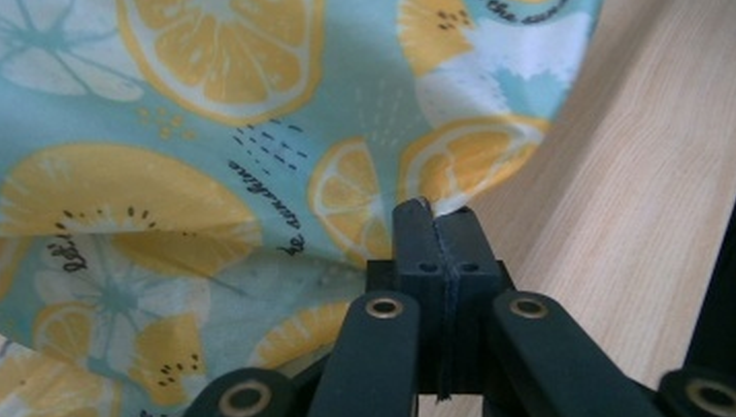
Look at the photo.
The depth at the point at (691, 162) is 8.0 inches.
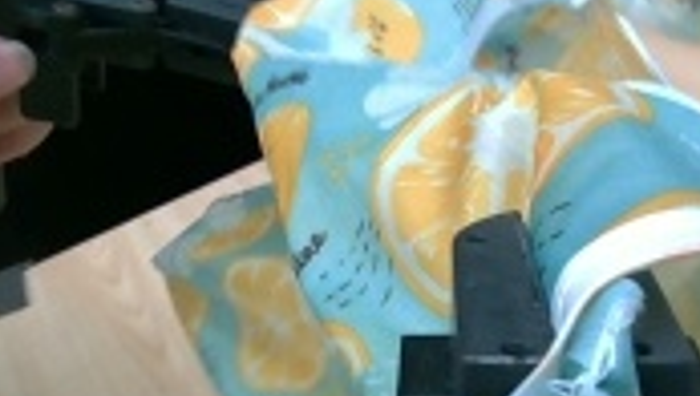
The depth at the point at (232, 26) is 10.9 inches.
